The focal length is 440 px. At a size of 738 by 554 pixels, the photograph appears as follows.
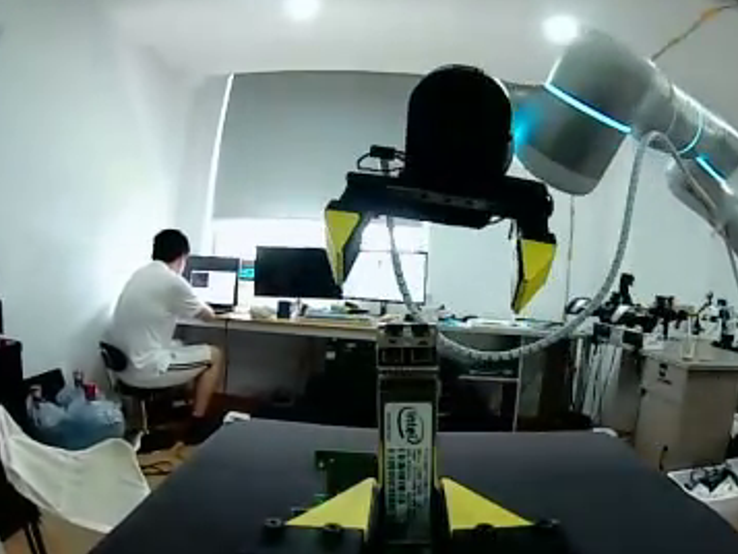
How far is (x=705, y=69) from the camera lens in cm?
195.0

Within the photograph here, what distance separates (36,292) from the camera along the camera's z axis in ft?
6.061

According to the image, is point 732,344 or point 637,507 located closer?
point 637,507

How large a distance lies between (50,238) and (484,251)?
2778mm

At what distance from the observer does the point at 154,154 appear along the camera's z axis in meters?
2.891

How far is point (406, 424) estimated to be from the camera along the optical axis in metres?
0.107

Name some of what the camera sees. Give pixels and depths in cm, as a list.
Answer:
- optical module [408,402]: 10.8 cm

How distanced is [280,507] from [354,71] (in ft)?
10.696

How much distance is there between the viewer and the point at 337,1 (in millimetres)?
2239

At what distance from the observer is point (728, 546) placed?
275 mm

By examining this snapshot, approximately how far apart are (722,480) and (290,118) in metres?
3.559

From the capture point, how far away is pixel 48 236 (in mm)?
1935

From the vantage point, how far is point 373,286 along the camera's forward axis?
2922 mm

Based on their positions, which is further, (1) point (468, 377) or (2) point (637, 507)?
(1) point (468, 377)

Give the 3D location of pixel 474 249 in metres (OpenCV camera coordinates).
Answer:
(0.731, -0.201, 2.973)

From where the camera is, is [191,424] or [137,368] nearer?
[137,368]

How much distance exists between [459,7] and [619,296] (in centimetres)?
190.9

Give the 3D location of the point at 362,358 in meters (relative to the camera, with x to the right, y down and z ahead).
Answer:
(-0.037, 0.458, 2.421)
